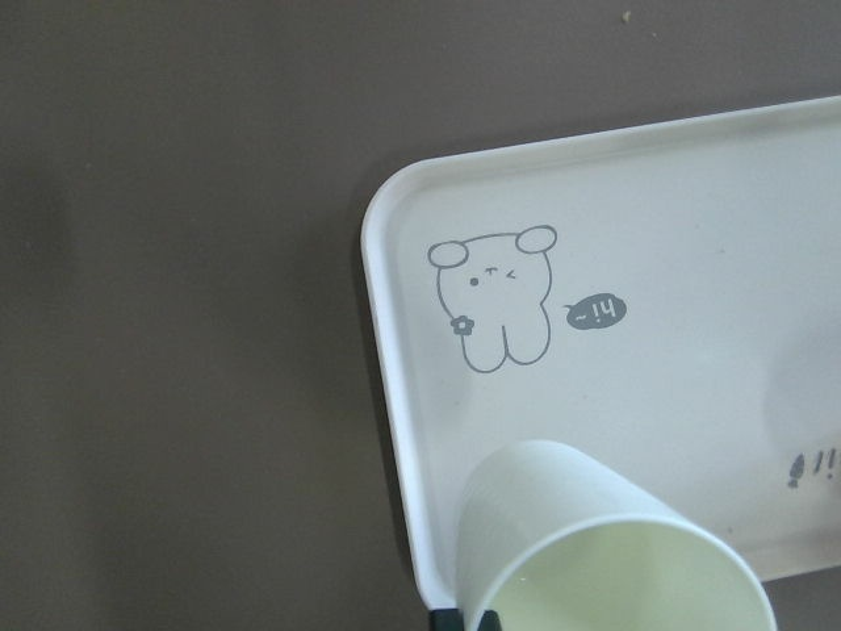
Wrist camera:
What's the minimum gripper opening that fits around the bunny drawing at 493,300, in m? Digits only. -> 0.050
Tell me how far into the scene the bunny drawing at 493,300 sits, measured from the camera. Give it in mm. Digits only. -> 283
